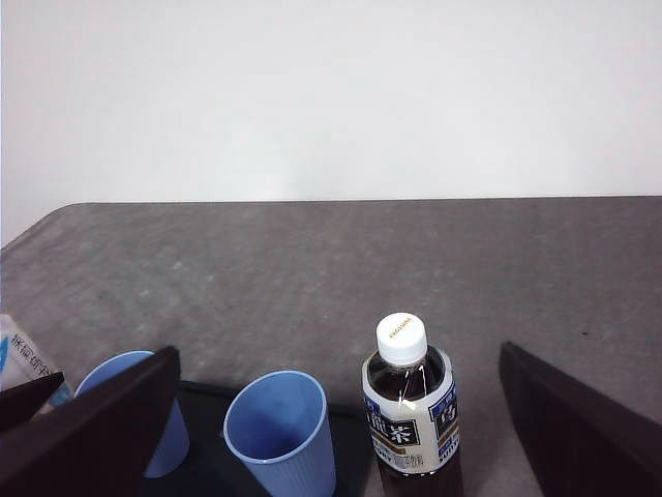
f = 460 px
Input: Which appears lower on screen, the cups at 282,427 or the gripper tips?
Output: The cups at 282,427 is lower in the photo.
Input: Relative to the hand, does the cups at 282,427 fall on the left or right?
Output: I'd say left.
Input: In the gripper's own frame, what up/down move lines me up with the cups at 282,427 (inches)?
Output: The gripper should go 9.2 inches down.
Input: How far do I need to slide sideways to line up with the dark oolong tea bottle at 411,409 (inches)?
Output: 1.7 inches right or so.
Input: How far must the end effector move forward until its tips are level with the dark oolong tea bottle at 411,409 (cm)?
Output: 12.7 centimetres.
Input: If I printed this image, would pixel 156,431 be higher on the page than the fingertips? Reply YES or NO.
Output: NO.
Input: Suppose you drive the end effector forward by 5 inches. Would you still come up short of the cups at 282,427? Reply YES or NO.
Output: YES
